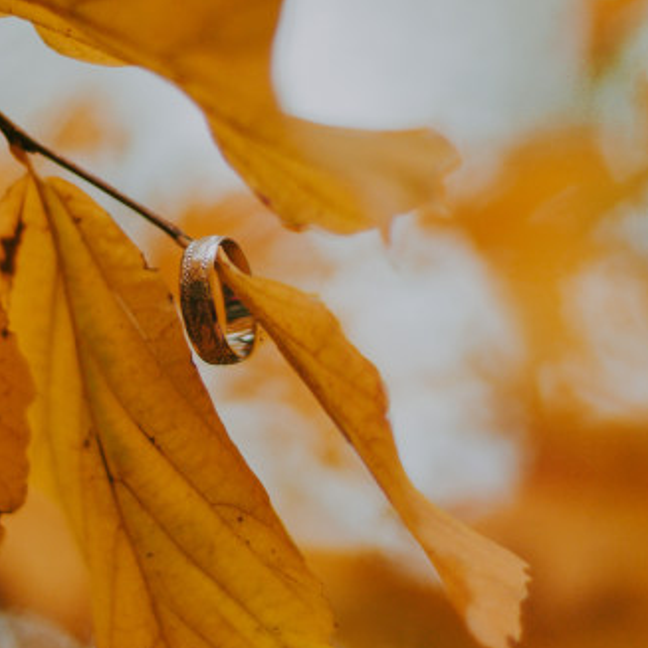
- How far back from the lens is the textured gold ring seen at (215, 304)? Reply in plain English.
- 0.296 meters from the camera.
- What size is the textured gold ring seen at (215, 304) along its longest edge? Reply in plain English.
- close to 0.022 meters
